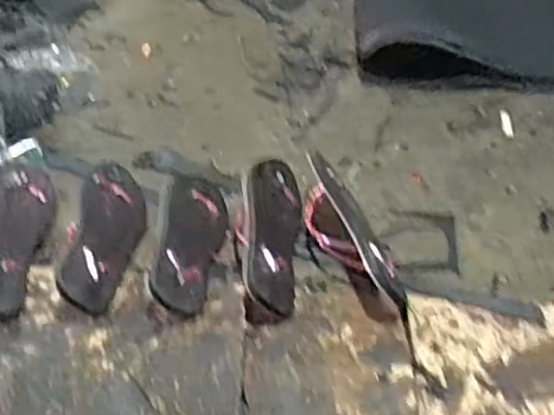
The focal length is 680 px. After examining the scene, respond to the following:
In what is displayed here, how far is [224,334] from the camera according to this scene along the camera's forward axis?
71.3cm

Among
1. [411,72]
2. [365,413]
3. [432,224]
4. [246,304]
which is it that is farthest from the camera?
[411,72]

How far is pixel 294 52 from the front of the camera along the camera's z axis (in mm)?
1176

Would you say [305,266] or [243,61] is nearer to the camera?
[305,266]

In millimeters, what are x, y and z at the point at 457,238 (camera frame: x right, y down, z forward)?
(226, 39, 864)

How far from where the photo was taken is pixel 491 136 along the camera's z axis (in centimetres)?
101.3

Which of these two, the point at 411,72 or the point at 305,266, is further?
the point at 411,72

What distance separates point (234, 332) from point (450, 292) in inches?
10.15

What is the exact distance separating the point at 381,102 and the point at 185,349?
0.55 meters

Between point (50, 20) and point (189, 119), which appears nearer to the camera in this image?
point (189, 119)

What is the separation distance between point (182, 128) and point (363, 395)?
1.747 feet

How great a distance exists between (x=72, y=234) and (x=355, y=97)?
0.51 metres

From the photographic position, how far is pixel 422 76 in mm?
1138

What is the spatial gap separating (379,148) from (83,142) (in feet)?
1.42

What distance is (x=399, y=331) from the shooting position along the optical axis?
0.74 meters

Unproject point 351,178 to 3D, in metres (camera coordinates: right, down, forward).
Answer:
(0.103, -0.040, 0.944)

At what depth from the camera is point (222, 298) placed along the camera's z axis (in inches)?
29.91

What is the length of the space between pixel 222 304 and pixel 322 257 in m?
0.15

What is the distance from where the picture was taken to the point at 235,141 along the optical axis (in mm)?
1023

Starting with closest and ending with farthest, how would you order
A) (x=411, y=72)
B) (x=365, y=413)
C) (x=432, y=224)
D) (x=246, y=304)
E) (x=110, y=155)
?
(x=365, y=413) → (x=246, y=304) → (x=432, y=224) → (x=110, y=155) → (x=411, y=72)

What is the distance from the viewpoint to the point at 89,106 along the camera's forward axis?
41.18 inches

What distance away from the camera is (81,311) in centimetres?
73.6

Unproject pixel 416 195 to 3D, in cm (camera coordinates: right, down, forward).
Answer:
(18.8, -1.7, 92.2)
